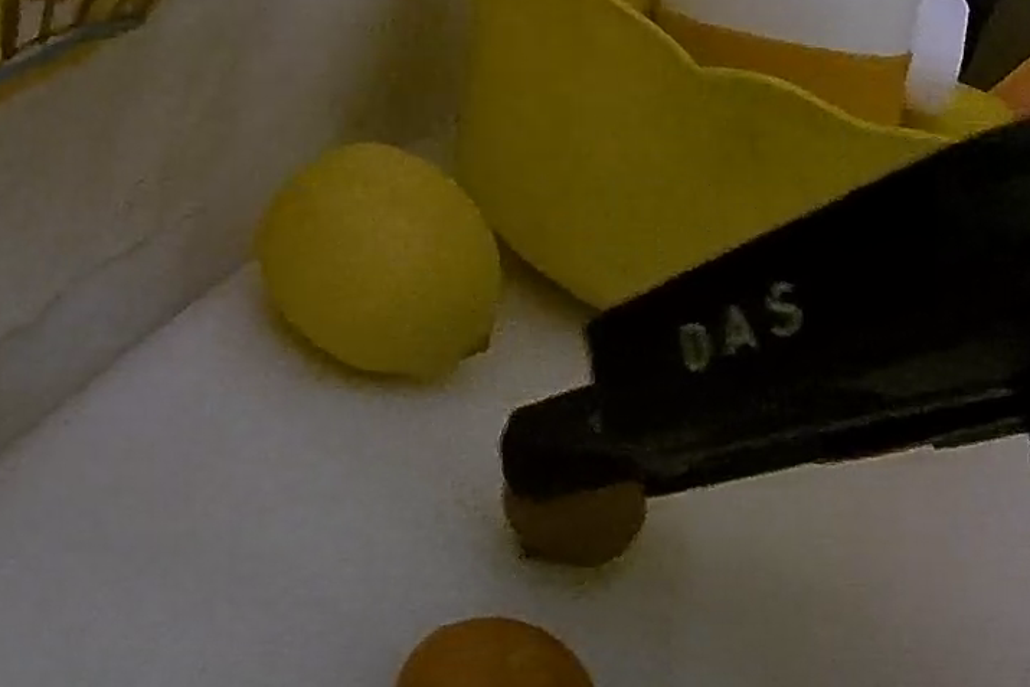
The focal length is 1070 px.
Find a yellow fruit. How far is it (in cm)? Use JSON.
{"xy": [379, 261], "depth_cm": 24.3}
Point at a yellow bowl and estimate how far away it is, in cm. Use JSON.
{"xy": [620, 163], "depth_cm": 26.9}
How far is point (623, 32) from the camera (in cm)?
24.2
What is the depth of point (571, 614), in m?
0.219
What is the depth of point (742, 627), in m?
0.232
